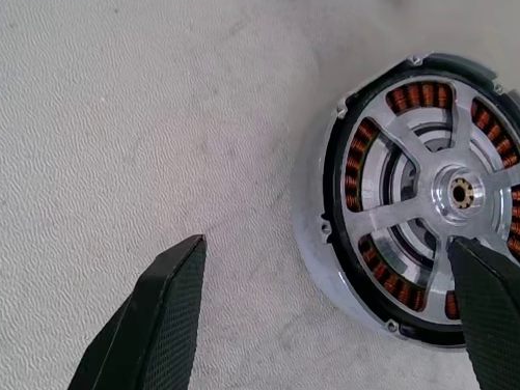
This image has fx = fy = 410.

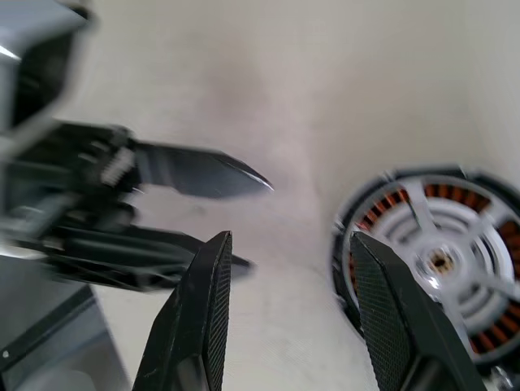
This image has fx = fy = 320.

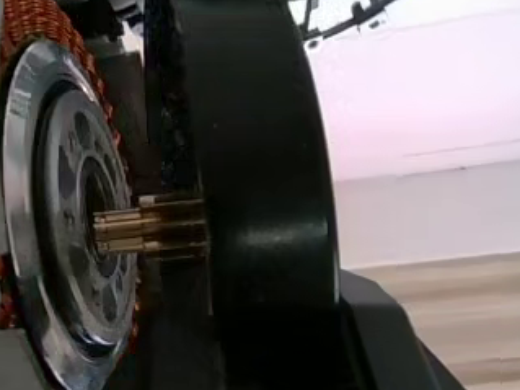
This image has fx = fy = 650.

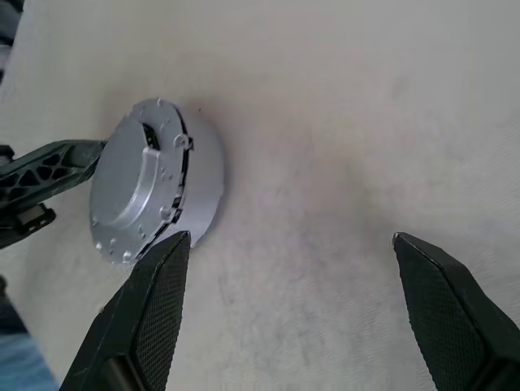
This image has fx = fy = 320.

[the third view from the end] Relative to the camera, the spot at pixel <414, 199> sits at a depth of 16.7 centimeters.
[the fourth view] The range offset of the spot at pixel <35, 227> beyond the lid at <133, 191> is 4.5 centimeters.
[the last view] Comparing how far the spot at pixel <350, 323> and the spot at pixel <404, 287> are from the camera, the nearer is the spot at pixel <404, 287>.
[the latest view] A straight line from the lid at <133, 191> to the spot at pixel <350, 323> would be 11.0 centimeters long.
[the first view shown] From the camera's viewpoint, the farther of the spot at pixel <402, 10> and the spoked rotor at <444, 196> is the spot at pixel <402, 10>.
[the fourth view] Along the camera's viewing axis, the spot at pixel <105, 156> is 17.7 centimeters out.
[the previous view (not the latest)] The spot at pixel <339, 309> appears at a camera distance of 7.4 centimeters.
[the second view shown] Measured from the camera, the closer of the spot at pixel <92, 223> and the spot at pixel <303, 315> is the spot at pixel <92, 223>.
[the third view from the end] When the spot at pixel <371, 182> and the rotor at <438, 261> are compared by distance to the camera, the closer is the rotor at <438, 261>.
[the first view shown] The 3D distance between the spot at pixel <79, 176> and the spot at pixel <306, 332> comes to 8.4 centimeters.
